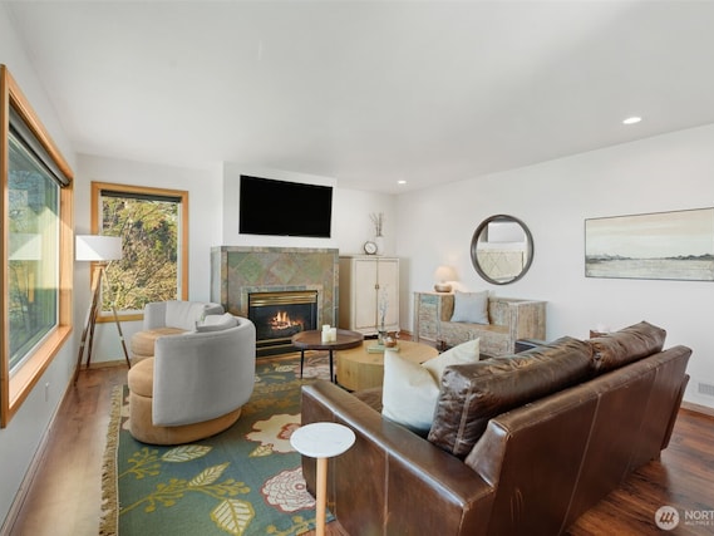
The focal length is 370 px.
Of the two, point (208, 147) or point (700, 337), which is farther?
point (208, 147)

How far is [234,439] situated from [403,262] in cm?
470

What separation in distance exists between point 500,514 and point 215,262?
4.59m

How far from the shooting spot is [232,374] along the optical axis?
274cm

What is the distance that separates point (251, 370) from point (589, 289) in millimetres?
3687

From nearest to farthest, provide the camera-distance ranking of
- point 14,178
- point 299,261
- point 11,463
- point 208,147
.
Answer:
point 11,463
point 14,178
point 208,147
point 299,261

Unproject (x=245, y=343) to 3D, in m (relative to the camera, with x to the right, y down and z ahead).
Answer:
(-0.85, 0.58, 2.89)

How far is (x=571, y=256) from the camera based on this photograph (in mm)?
4309

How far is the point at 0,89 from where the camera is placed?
6.11 ft

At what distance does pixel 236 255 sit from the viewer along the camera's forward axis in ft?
15.9

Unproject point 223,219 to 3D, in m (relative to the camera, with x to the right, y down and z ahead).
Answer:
(-1.68, -0.62, 4.80)

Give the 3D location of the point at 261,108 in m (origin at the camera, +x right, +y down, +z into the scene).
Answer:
(-0.78, -1.31, 3.11)

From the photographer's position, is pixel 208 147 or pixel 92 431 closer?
pixel 92 431

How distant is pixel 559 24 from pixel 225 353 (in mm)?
2834

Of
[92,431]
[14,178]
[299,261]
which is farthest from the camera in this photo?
[299,261]

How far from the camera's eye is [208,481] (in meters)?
2.21

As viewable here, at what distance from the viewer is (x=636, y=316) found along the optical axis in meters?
3.73

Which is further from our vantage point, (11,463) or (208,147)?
(208,147)

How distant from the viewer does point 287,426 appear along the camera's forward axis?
292cm

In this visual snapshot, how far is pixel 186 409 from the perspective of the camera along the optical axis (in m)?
2.55

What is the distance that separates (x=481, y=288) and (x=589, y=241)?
5.34ft

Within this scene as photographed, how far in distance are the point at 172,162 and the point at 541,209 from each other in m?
4.72

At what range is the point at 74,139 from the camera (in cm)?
400
